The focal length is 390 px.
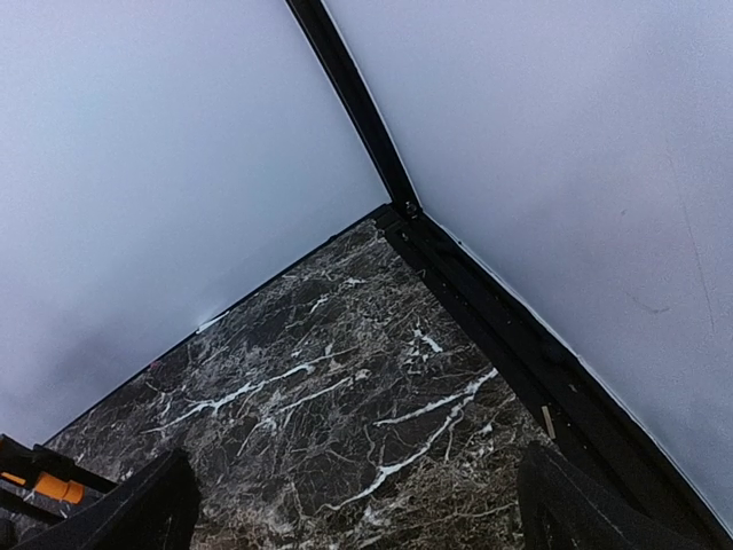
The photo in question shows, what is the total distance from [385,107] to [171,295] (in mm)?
393

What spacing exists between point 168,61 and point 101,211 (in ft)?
0.680

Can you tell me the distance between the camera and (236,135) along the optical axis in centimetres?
45.0

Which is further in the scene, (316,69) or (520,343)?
(316,69)

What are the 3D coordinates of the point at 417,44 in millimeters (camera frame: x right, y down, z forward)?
(48, -178, 265)

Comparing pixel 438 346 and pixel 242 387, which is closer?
pixel 438 346

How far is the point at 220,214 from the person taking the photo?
19.62 inches

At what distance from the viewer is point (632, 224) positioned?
16.9 cm

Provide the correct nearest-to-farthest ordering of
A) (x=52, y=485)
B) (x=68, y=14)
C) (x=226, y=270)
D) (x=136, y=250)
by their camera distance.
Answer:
(x=52, y=485), (x=68, y=14), (x=136, y=250), (x=226, y=270)

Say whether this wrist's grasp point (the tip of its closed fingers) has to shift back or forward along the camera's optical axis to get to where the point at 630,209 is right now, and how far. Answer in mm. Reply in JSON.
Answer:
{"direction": "forward", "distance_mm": 72}

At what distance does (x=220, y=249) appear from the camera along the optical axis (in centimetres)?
52.5

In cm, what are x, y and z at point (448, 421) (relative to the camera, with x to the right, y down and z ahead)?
(7.7, 12.1, 30.6)

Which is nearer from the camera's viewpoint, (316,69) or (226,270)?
(316,69)

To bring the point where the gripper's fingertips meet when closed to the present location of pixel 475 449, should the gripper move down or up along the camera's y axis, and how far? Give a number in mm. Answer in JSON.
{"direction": "down", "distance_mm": 85}

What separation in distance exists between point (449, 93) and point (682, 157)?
0.196m

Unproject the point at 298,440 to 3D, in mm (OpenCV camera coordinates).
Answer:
(-55, 159, 355)

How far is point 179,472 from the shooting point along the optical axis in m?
0.088

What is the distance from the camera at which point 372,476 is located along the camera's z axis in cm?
30.0

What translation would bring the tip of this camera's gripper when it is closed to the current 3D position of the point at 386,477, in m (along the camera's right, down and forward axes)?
(0.025, 0.114, 0.201)

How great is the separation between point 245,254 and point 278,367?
0.189 metres

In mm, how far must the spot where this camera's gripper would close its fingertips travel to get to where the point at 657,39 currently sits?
172

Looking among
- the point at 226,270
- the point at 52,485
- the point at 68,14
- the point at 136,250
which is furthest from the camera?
the point at 226,270

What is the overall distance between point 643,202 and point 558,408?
0.617 feet

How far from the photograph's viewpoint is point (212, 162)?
0.456m

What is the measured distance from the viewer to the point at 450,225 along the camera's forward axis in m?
0.485

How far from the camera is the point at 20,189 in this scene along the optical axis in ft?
1.192

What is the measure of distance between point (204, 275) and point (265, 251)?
0.095 meters
